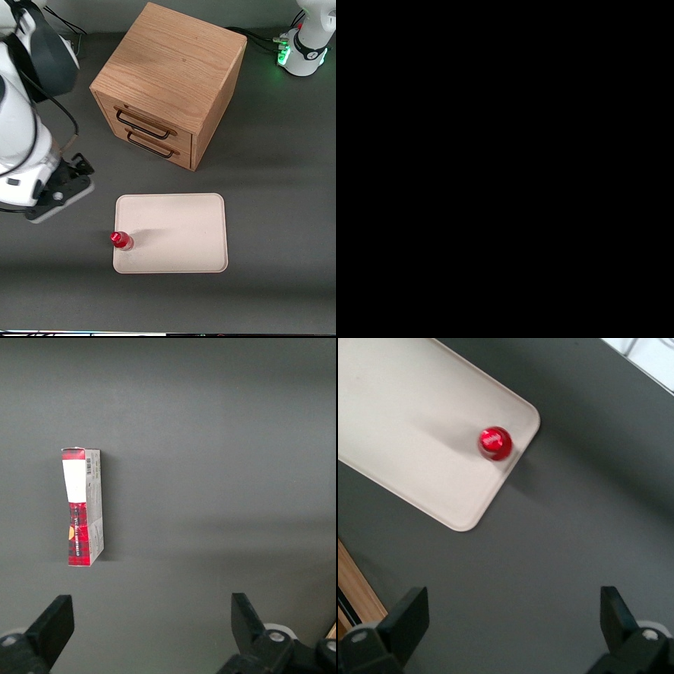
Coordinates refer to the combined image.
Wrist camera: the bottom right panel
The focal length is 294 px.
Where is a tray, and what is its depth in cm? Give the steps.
Position in the image: (390, 409)
Edges: (372, 479), (452, 350)
Size in the image = √((452 − 372)² + (479 − 350)²) = 152 px
Real size ≈ 27.1 cm
Depth = focal length × real size ÷ size in the image = 294 × 27.1 ÷ 152 = 52.4 cm
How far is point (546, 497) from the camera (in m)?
0.557
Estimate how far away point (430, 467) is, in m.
0.530
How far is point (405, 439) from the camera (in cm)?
52.1
